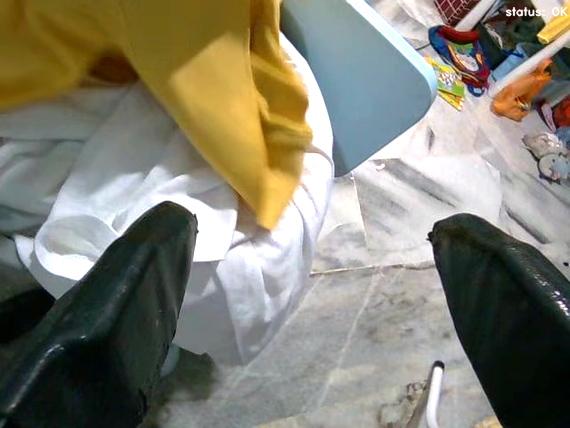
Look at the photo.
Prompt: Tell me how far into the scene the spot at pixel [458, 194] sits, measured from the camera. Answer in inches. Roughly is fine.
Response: approximately 49 inches

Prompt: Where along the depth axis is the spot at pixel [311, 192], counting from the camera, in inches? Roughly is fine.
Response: approximately 12 inches

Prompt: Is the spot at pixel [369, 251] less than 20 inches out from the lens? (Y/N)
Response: N

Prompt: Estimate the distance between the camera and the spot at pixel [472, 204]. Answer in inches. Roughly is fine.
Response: approximately 50 inches

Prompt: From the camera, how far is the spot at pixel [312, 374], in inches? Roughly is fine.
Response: approximately 32 inches

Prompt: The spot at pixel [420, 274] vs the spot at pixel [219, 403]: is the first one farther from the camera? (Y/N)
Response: Y

